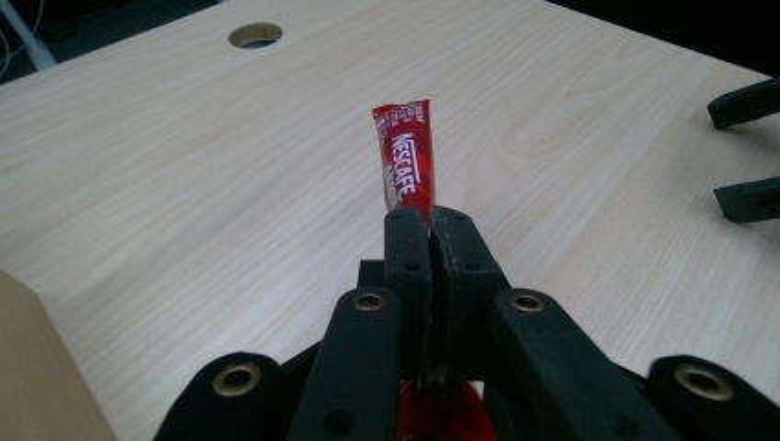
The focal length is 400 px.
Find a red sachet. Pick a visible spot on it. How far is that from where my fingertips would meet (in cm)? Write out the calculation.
Where the fingertips would meet: at (426, 243), depth ≈ 11.2 cm
Red sachet: at (405, 162), depth ≈ 13.7 cm
Forward = object depth - fingertip depth = 13.7 - 11.2 = 2.5 cm
Right of the fingertips ≈ -0.5 cm
Down from the fingertips ≈ -2.6 cm
Distance = √(forward² + right² + down²) = √(2.5² + (-0.5)² + (-2.6)²) = 3.6 cm
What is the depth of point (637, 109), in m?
0.30
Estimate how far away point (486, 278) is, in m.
0.08
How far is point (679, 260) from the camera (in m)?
0.22
